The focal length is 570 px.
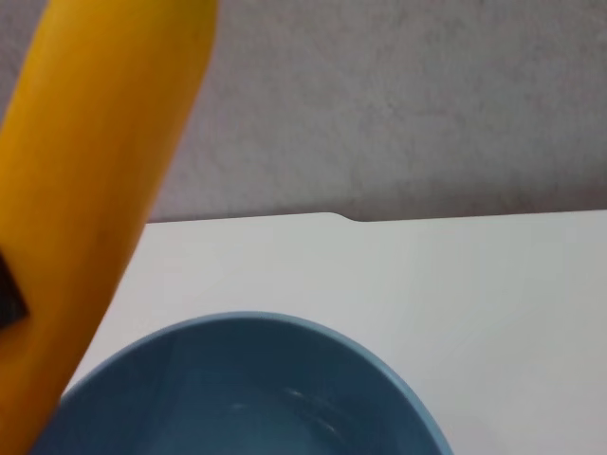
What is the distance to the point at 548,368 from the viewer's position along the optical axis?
37.4 cm

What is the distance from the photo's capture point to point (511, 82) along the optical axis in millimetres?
480

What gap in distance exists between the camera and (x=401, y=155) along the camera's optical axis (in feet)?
1.855

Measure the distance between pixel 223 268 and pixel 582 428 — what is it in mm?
391

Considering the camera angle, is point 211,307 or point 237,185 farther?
point 237,185

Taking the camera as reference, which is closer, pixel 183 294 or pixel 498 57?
pixel 498 57

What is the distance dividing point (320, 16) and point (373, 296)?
24.9cm

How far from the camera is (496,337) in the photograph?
41.0 centimetres

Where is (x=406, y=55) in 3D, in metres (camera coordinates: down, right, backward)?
(-0.150, 0.084, -0.500)

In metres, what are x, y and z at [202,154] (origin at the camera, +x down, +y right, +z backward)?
(-0.088, -0.126, -0.676)

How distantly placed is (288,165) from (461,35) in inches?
9.23

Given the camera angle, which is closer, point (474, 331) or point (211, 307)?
point (474, 331)

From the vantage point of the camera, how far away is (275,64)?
557 millimetres

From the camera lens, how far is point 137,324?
58.7cm

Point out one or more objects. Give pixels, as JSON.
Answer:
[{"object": "banana", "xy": [90, 190]}]

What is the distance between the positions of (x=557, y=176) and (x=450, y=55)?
0.476 feet

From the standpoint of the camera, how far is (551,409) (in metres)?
0.348

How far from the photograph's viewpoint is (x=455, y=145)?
0.535 meters
